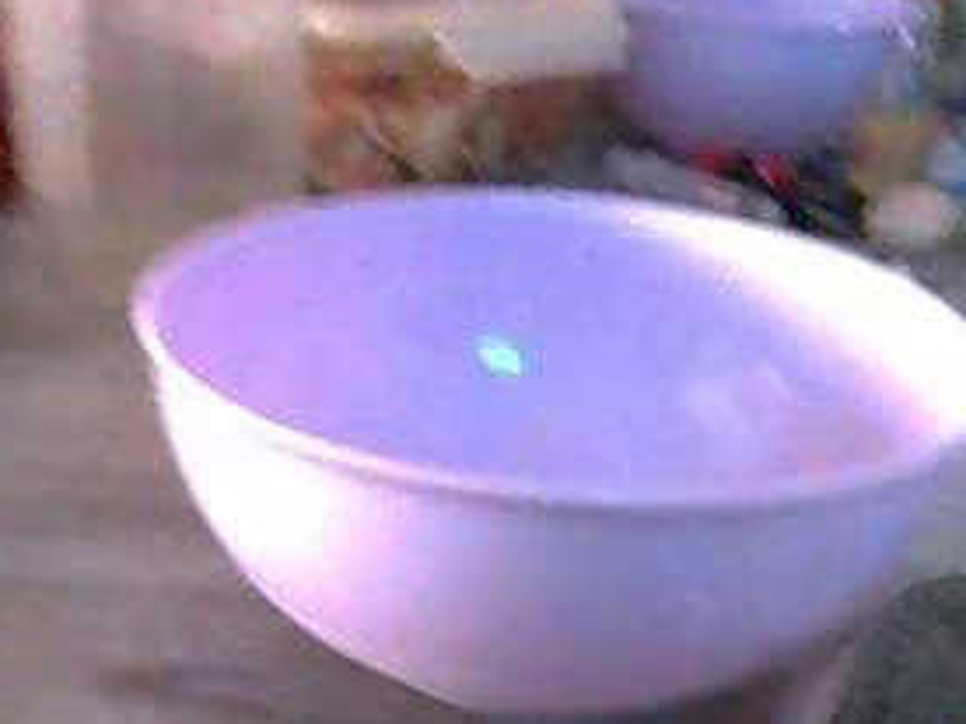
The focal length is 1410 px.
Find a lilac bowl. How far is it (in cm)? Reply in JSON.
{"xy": [558, 452], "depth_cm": 28.6}
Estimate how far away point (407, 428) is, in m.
0.283
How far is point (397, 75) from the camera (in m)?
0.471
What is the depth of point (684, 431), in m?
0.280
